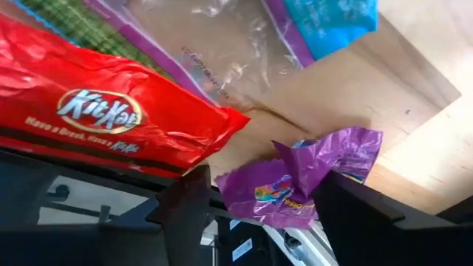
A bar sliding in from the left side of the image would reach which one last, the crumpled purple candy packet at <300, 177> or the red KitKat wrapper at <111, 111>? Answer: the crumpled purple candy packet
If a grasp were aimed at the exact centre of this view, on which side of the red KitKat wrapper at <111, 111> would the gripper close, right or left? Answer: right
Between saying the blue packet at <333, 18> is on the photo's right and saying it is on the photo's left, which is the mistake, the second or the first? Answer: the second
